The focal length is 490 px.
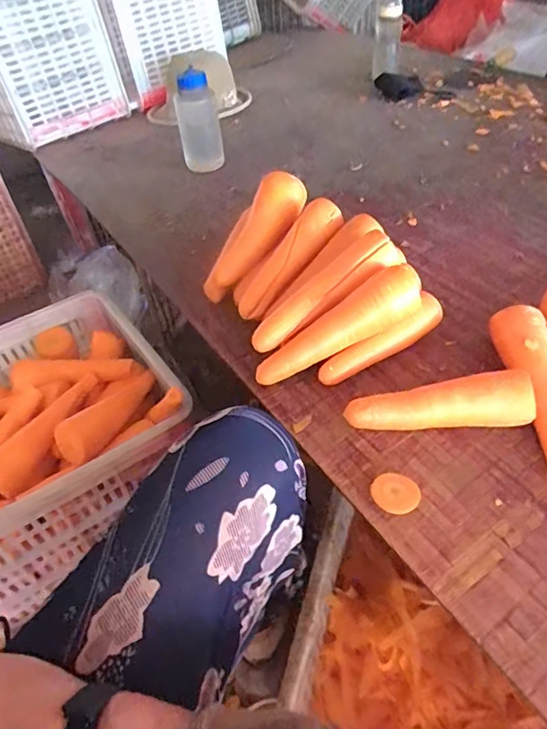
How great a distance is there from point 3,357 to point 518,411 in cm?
77.0

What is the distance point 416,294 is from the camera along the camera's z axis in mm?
537

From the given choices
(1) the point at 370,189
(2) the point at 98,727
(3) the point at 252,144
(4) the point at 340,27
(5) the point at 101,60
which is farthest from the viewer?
(4) the point at 340,27

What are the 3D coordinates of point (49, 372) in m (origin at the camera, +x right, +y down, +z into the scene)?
(-0.338, 0.013, 0.741)

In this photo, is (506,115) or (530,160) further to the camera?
(506,115)

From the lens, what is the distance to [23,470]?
25.70 inches

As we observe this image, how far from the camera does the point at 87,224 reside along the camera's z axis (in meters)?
1.287

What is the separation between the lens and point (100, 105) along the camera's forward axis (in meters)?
1.227

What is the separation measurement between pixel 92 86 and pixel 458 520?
1268 mm

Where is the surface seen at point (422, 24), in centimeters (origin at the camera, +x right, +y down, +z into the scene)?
(64.0, -146.3, 211.3)

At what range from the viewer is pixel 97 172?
1.053 m

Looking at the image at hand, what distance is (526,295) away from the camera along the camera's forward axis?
2.190 ft

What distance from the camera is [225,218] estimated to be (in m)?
0.850

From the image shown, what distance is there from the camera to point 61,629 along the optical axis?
1.141 ft

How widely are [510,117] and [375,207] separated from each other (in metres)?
0.482

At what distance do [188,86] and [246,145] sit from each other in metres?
0.173

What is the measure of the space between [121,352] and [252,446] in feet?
1.472

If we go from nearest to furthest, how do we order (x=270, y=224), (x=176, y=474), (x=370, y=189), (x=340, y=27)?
(x=176, y=474), (x=270, y=224), (x=370, y=189), (x=340, y=27)

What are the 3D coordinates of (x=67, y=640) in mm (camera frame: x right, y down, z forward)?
(-144, 192, 343)

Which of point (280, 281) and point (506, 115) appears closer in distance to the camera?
point (280, 281)

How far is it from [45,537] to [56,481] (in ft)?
0.348

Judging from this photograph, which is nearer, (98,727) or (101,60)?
(98,727)

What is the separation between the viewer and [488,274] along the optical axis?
689 millimetres
